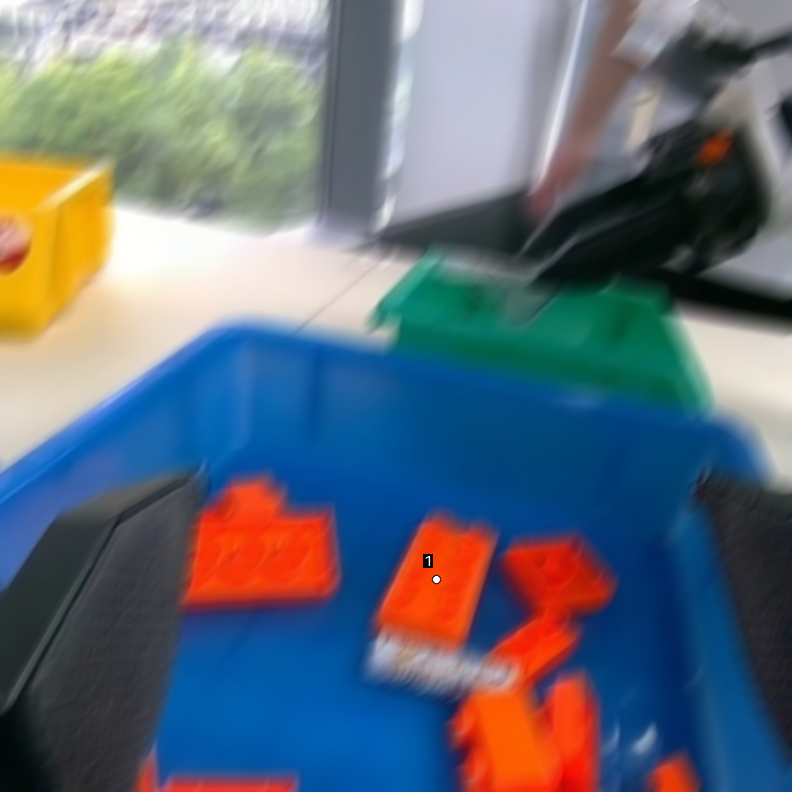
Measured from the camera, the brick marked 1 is 26.2 centimeters away.
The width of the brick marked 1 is 3.0 centimeters.
